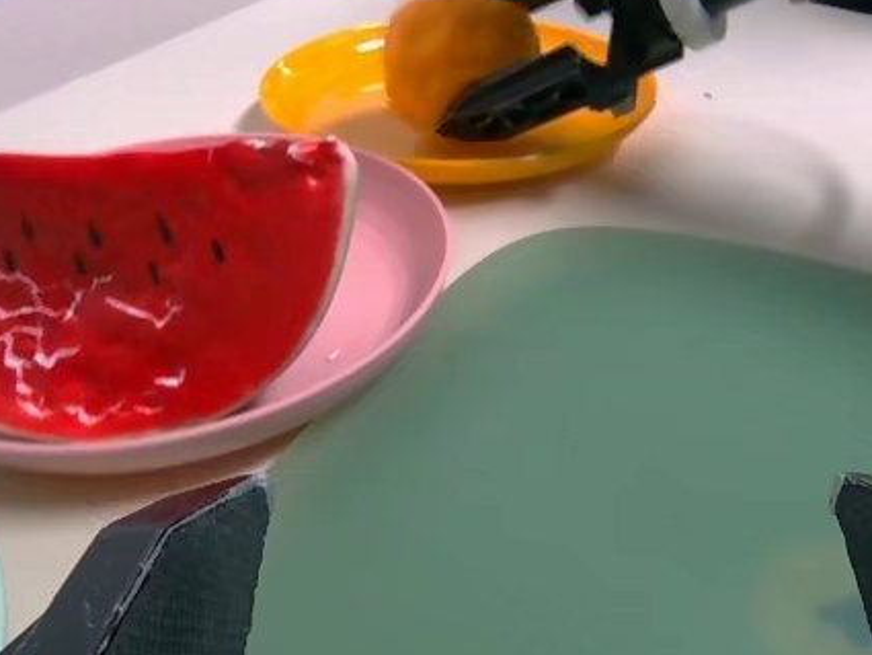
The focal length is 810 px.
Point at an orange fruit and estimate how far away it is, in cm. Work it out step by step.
Location: (450, 37)
Edge pixels: (386, 91), (507, 2)
Size in pixels = √((507 - 386)² + (91 - 2)²) = 150 px
Physical size ≈ 6.7 cm
Distance = focal length · physical size / size in pixels = 810 · 6.7 / 150 = 36.2 cm
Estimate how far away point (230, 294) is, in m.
0.223
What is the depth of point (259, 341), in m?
0.226
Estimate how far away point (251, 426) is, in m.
0.229
